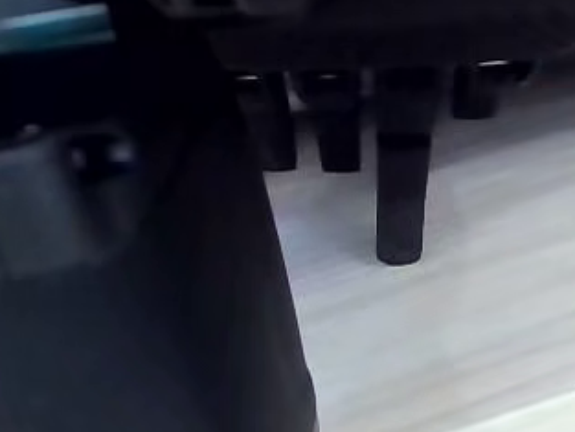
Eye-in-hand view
Which is nearer in depth, the spot at 487,418 or the spot at 248,307? -> The spot at 248,307.
Say the depth of the spot at 182,238. (in centimeters) -> 5.5 cm.
How far do you reckon the spot at 248,307 is from the spot at 392,32, in centimeters? -> 3.5 cm.
Which is further into the scene, the spot at 392,32 or the spot at 416,293? -> The spot at 416,293.
how far away is the spot at 416,293 from the spot at 230,239
(in centimeters) -> 7.7 cm.
